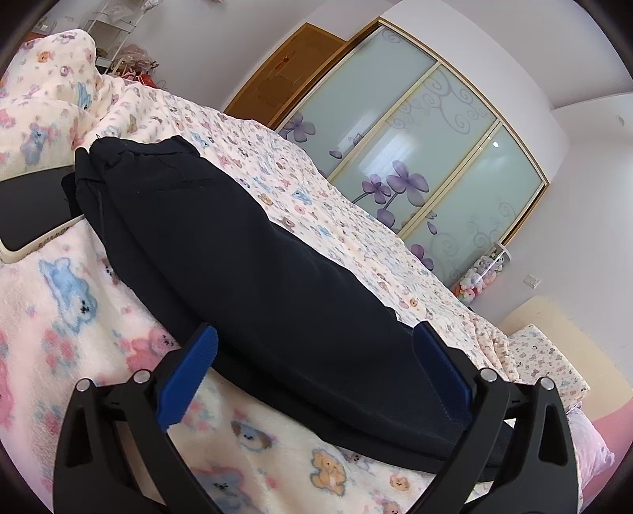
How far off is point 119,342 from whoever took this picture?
9.3 cm
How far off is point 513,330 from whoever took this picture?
119.6 cm
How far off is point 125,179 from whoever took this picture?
15.2 cm
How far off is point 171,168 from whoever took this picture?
21.5 cm
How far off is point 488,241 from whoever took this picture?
209.9 cm
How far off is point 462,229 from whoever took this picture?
212.8 cm
